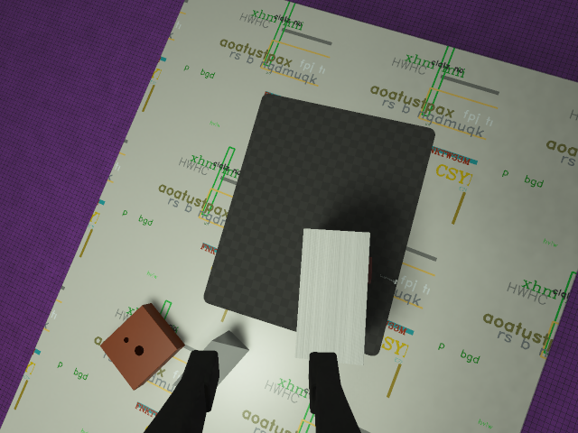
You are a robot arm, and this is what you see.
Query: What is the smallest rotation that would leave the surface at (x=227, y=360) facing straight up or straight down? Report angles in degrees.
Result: About 62 deg.
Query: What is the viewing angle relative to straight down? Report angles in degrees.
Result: About 11 deg.
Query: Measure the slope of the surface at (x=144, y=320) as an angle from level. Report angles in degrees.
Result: About 0 deg.
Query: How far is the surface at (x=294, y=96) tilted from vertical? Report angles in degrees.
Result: About 86 deg.
